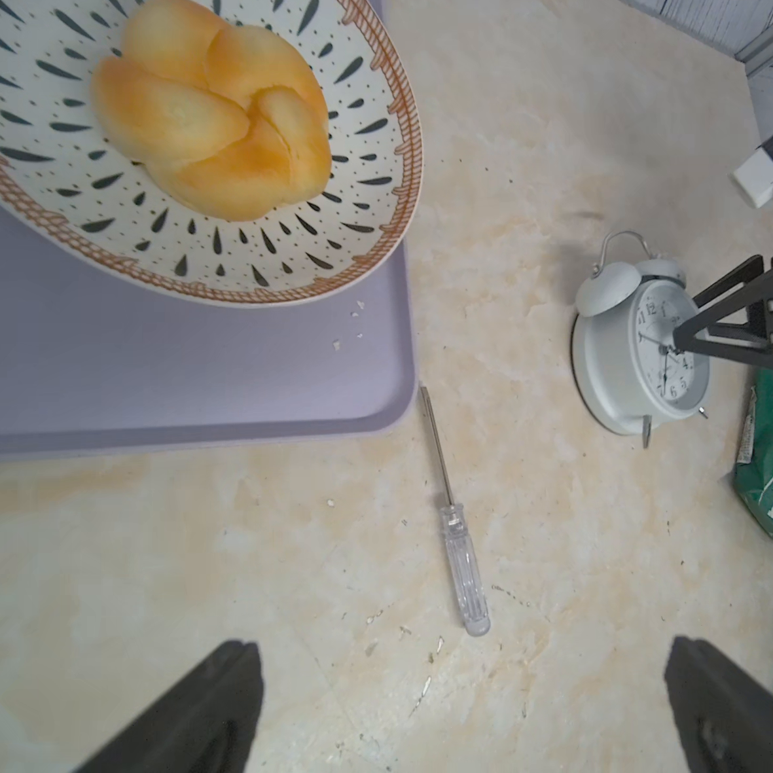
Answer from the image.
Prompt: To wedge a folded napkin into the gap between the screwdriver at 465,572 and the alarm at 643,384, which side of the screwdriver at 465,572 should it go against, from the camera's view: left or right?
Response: Right.

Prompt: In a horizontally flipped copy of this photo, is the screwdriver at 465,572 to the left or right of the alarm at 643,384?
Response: Right.

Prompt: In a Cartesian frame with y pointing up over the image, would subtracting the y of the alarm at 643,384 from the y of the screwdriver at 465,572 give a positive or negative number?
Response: Negative.

